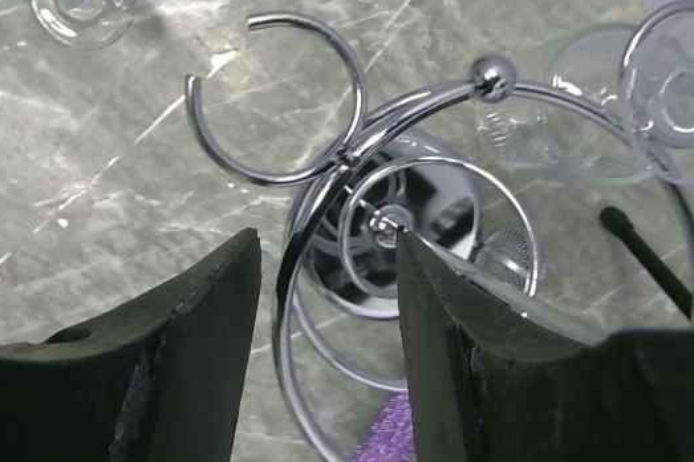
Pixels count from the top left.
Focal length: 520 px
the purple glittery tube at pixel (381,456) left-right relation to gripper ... Right.
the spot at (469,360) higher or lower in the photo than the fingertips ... Lower.
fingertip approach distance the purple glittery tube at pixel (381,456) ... 0.6 cm.
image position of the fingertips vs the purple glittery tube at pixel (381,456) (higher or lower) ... Higher.
